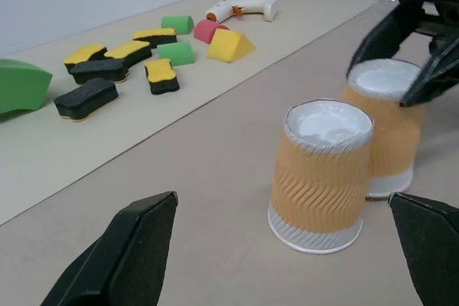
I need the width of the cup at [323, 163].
Roughly 0.060 m
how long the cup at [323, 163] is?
Roughly 0.104 m
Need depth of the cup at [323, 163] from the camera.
Roughly 0.180 m
